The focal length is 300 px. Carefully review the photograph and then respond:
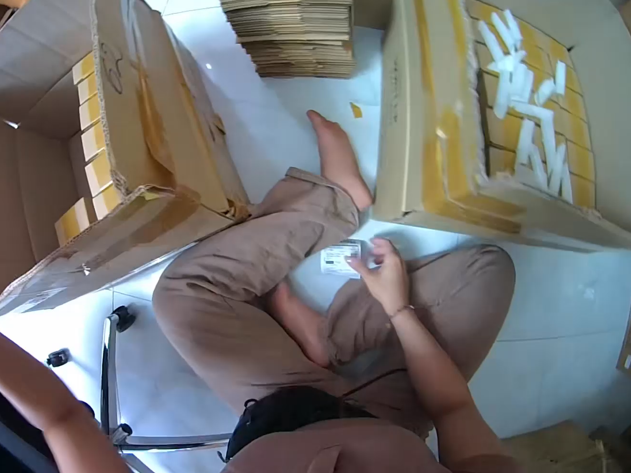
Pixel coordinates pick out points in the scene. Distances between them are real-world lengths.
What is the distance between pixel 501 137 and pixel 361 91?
0.333m

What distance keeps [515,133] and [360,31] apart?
450 millimetres

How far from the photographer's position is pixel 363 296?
566 mm

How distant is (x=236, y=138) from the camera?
23.08 inches

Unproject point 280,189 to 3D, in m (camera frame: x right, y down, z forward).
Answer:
(-0.065, -0.087, 0.544)

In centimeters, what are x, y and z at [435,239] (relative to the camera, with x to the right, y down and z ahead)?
(26.3, 0.7, 60.3)

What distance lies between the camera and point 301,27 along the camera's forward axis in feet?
1.336

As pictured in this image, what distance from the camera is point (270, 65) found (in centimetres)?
53.7

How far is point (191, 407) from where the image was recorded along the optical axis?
1.980ft

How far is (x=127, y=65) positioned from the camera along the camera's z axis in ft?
0.751

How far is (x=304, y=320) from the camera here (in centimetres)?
54.9

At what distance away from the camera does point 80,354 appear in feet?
2.013

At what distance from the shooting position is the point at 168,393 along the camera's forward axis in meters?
0.613

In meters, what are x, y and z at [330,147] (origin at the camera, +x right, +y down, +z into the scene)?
(0.031, -0.165, 0.536)

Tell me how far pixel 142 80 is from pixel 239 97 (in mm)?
369

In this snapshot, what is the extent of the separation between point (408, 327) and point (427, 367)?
0.073m
